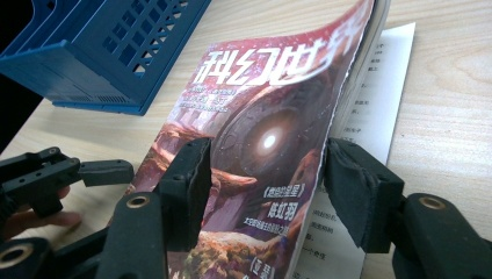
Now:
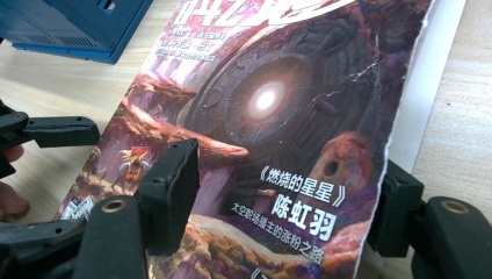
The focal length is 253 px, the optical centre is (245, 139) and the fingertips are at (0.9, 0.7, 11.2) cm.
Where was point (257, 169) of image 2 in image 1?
[262, 190]
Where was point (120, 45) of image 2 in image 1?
[148, 101]
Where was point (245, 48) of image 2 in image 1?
[252, 102]
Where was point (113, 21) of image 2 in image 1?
[143, 82]
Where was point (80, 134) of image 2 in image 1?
[119, 174]
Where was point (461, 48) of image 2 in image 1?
[408, 95]
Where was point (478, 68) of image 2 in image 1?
[420, 108]
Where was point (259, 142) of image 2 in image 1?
[264, 172]
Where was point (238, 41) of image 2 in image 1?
[246, 96]
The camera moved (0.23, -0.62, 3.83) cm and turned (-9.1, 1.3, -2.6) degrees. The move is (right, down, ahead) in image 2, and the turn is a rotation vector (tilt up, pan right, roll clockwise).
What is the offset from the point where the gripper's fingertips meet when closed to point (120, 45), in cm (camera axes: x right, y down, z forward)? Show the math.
Match in image 1: (148, 101)
Lens distortion: small
With the camera's turn undone = (148, 101) rotated by (9.1, -1.3, 2.6) degrees = (140, 53)
Parallax in x = 140 - 120 = 20 px
Pixels from centre = 140 - 245 = -105 px
Depth = (focal length · move right - pixels from centre · move ahead) / parallax = (253 · 0.23 - (-105) · 3.83) / 20 = (58.19 - (-402.15)) / 20 = 460.34 / 20 = 23.0 cm
Right of the camera = (x - centre x) · depth / focal length = (120 - 245) · 23.0 / 253 = -11.4 cm
Down from the camera = (y - centre y) · depth / focal length = (45 - 139) · 23.0 / 253 = -8.5 cm
Offset = (right, down, depth) - fingertips = (-11.4, -8.5, 23.0) - (0.9, 0.7, 11.2) = (-12.3, -9.2, 11.8) cm
Between the fingers? no
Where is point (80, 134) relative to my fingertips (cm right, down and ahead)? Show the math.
Match in image 1: (119, 174)
Lens distortion: small
With the camera's turn undone = (119, 174) rotated by (9.1, -1.3, 2.6) degrees = (112, 128)
Parallax in x = 112 - 80 = 32 px
Pixels from centre = 112 - 245 = -133 px
Depth = (focal length · move right - pixels from centre · move ahead) / parallax = (253 · 0.23 - (-133) · 3.83) / 32 = (58.19 - (-509.39)) / 32 = 567.58 / 32 = 17.7 cm
Right of the camera = (x - centre x) · depth / focal length = (80 - 245) · 17.7 / 253 = -11.5 cm
Down from the camera = (y - centre y) · depth / focal length = (134 - 139) · 17.7 / 253 = -0.3 cm
Offset = (right, down, depth) - fingertips = (-11.5, -0.3, 17.7) - (0.9, 0.7, 11.2) = (-12.4, -1.0, 6.5) cm
Between the fingers? no
